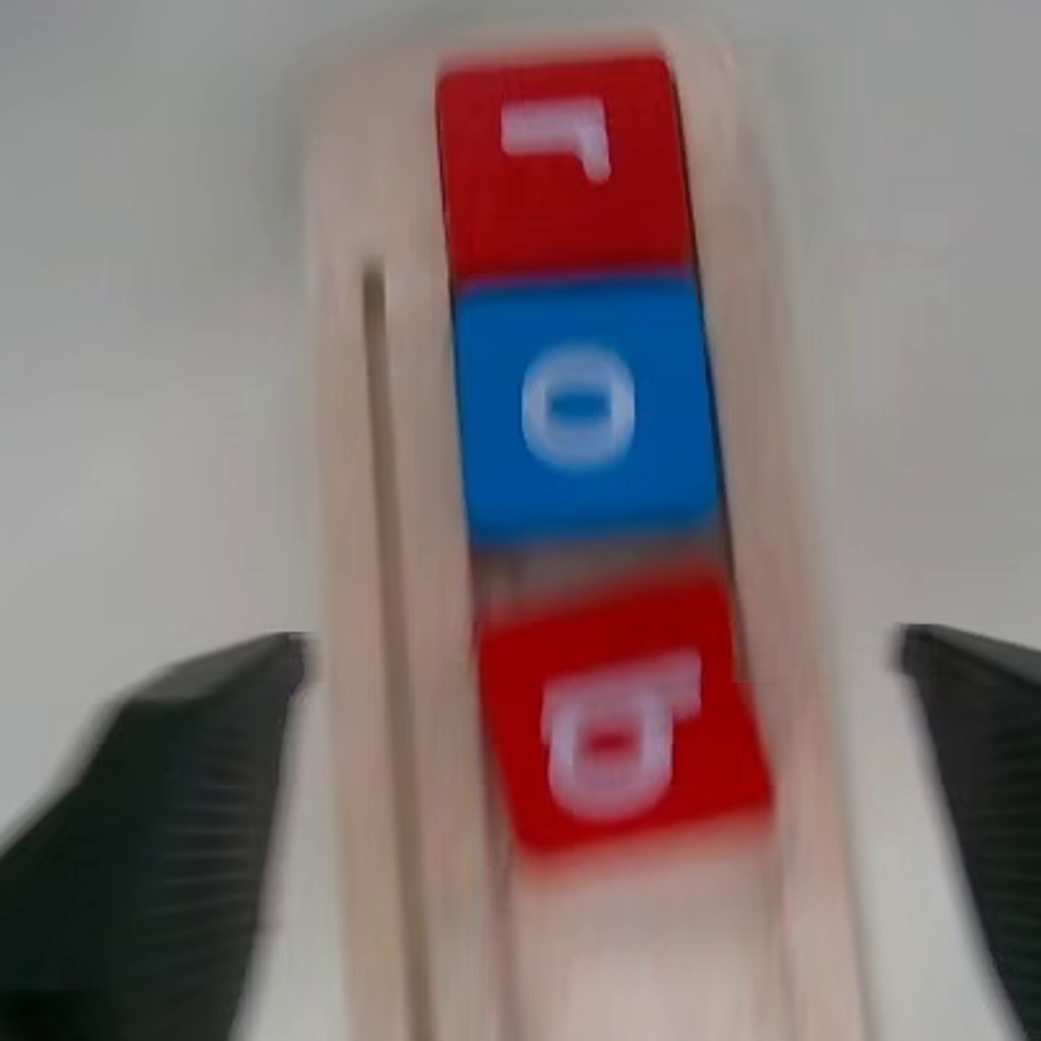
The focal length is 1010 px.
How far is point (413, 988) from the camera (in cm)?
11.4
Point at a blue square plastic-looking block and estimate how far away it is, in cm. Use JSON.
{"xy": [587, 420], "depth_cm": 11.5}
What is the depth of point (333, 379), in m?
0.124
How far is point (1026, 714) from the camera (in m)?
0.078
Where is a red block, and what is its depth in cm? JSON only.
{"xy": [563, 164], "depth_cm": 12.1}
